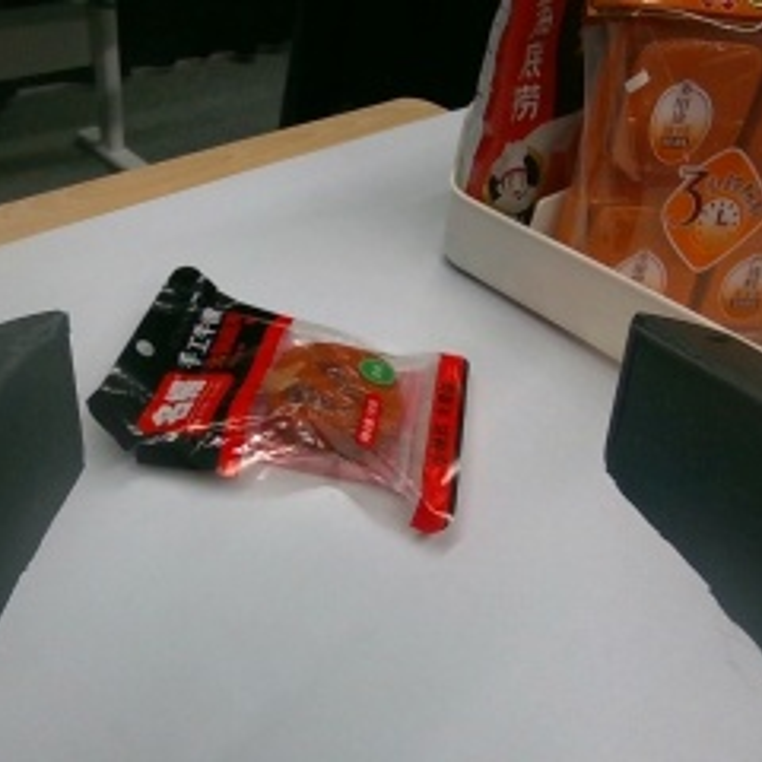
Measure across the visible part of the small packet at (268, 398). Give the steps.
True size: about 15.2 cm
Edge pixels: (124, 350), (458, 462)
Size in pixels = sqrt((458 - 124)^2 + (462 - 350)^2) = 352 px
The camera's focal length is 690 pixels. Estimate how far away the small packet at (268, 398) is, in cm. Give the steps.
Depth = focal length * true size / size in pixels = 690 * 15.2 / 352 = 29.8 cm
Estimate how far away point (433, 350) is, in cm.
34.3
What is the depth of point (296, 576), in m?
0.251
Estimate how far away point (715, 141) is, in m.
0.330
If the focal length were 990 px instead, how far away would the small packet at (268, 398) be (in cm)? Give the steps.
Depth = focal length * true size / size in pixels = 990 * 15.2 / 352 = 42.8 cm
